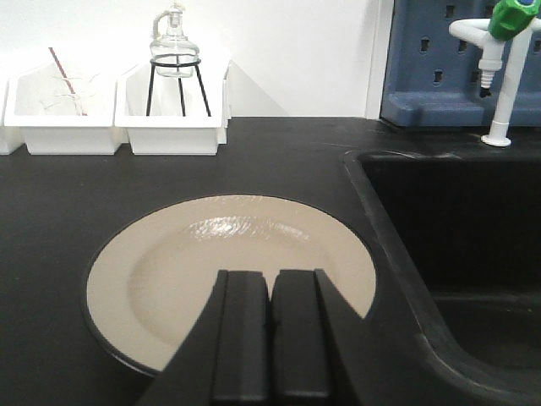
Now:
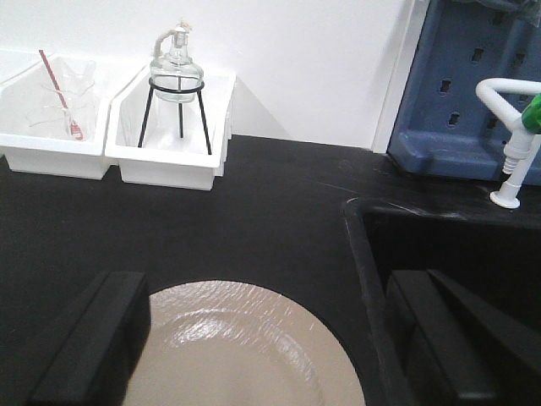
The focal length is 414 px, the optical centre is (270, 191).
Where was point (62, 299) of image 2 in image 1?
[86, 234]
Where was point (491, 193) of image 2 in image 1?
[482, 136]
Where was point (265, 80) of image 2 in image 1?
[257, 61]
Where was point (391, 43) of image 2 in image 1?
[370, 12]
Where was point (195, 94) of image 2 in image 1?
[193, 69]
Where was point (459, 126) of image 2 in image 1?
[443, 83]
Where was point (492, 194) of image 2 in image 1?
[483, 137]
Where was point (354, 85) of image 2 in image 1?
[341, 56]
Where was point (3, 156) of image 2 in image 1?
[23, 142]
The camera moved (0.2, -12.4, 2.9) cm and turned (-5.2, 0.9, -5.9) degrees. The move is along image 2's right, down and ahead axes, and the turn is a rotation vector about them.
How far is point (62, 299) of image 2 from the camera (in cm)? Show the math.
Match in image 1: (86, 234)
Lens distortion: small
Without the rotation = (86, 234) rotated by (5.2, -0.9, 5.9) degrees = (77, 177)
Disparity in y = 177 - 299 = -122 px
Pixels from centre = 177 - 191 = -14 px
Depth = (focal length * move down - pixels from centre * move ahead) / disparity = (414 * (-12.4) - (-14) * 2.9) / (-122) = (-5133.6 - (-40.6)) / (-122) = -5093 / (-122) = 41.7 cm
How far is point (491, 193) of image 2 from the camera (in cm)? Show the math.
Match in image 1: (482, 136)
Lens distortion: small
Without the rotation = (482, 136) rotated by (5.2, -0.9, 5.9) degrees = (483, 120)
Disparity in y = 120 - 193 = -73 px
Pixels from centre = 120 - 191 = -71 px
Depth = (focal length * move down - pixels from centre * move ahead) / disparity = (414 * (-12.4) - (-71) * 2.9) / (-73) = (-5133.6 - (-205.9)) / (-73) = -4927.7 / (-73) = 67.5 cm
